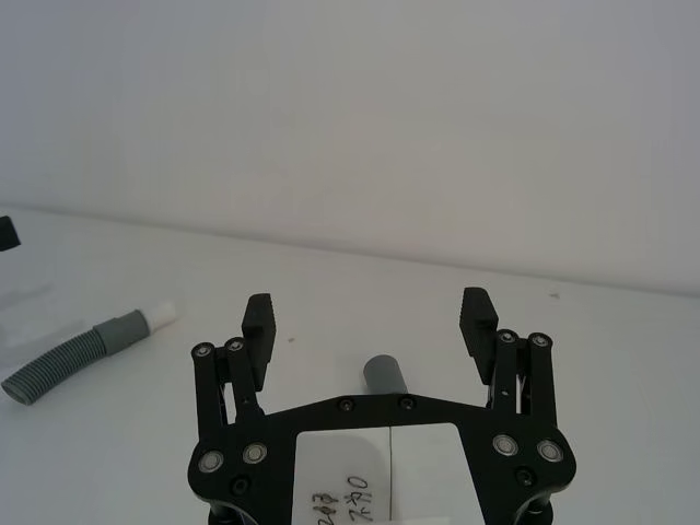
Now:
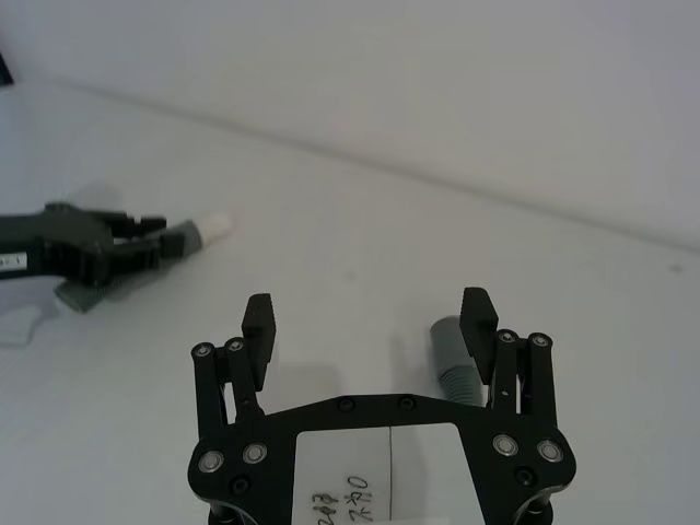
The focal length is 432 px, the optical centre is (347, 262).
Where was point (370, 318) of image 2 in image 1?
[312, 366]
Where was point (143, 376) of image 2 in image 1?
[101, 451]
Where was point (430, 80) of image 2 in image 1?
[338, 160]
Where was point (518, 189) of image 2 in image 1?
[425, 241]
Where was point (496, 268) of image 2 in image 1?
[415, 308]
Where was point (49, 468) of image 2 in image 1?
out of view
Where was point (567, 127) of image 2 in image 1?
[452, 187]
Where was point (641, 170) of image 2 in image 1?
[514, 214]
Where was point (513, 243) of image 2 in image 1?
[427, 286]
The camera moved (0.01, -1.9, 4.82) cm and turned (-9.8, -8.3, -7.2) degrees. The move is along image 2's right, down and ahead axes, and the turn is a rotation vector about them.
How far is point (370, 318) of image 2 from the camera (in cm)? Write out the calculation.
Same point in image 1: (312, 366)
Lens distortion: small
Without the rotation = (312, 366) rotated by (9.8, 8.3, 7.2) degrees = (367, 289)
Shift in y = 289 - 318 = -29 px
Pixels from centre = 289 - 262 = 27 px
Depth = (focal length * move down - pixels from centre * move ahead) / shift = (432 * (-1.9) - 27 * 4.82) / (-29) = (-820.8 - 130.14) / (-29) = -950.94 / (-29) = 32.8 cm
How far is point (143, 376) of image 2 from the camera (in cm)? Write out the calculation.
Same point in image 1: (101, 451)
Lens distortion: small
Without the rotation = (101, 451) rotated by (9.8, 8.3, 7.2) degrees = (173, 335)
Shift in y = 335 - 376 = -41 px
Pixels from centre = 335 - 262 = 73 px
Depth = (focal length * move down - pixels from centre * move ahead) / shift = (432 * (-1.9) - 73 * 4.82) / (-41) = (-820.8 - 351.86) / (-41) = -1172.66 / (-41) = 28.6 cm
